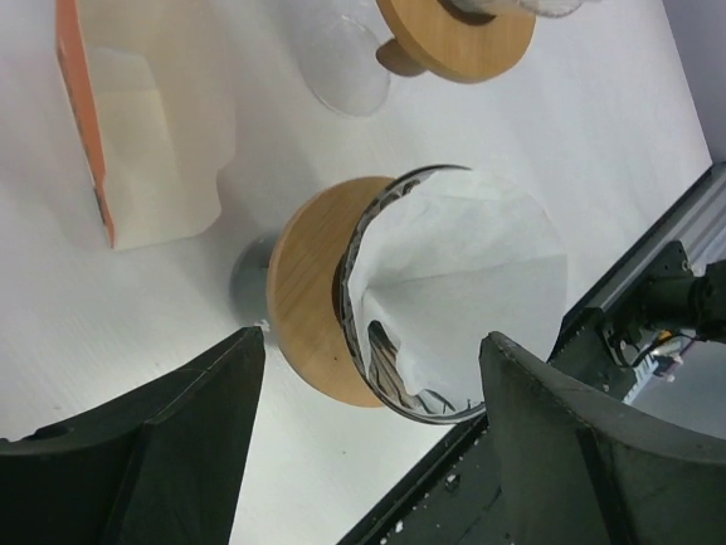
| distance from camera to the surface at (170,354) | 33.4 centimeters |
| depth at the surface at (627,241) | 59.7 centimeters |
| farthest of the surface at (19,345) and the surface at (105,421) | The surface at (19,345) |
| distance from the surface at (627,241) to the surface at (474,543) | 39.2 centimeters |
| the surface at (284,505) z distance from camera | 37.2 centimeters |
